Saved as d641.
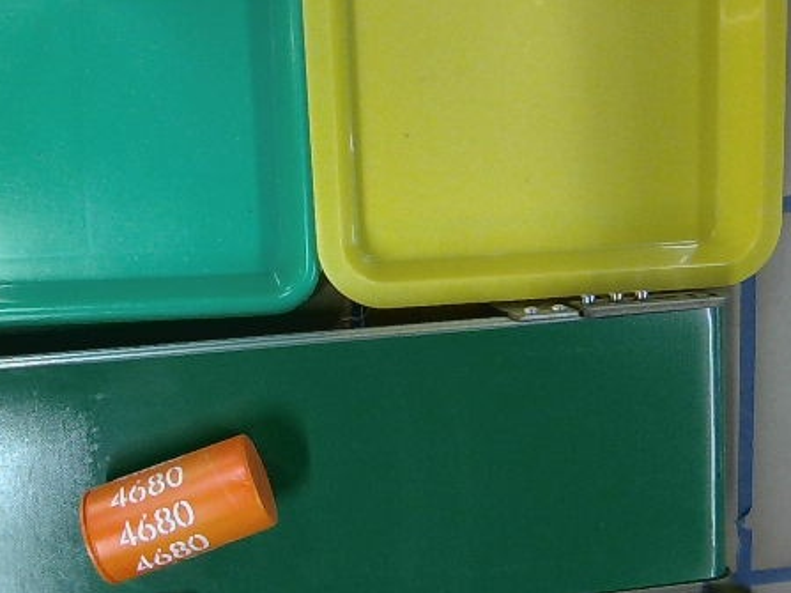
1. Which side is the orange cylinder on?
left
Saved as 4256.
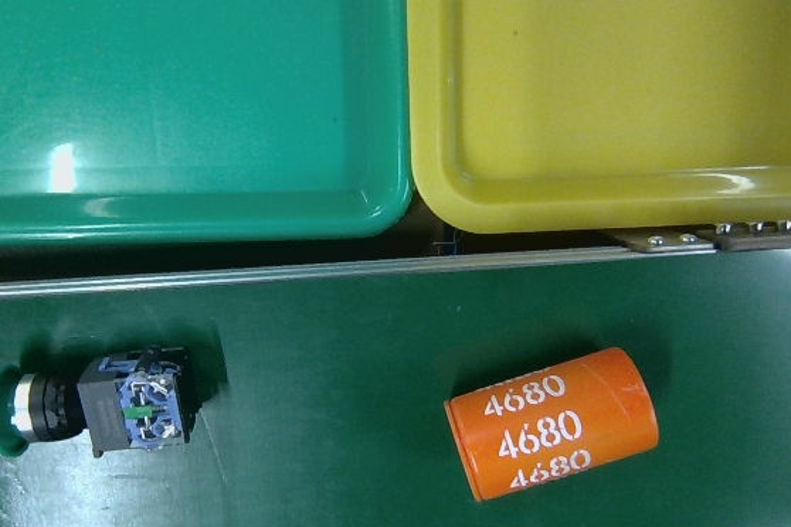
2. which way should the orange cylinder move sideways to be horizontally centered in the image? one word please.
left
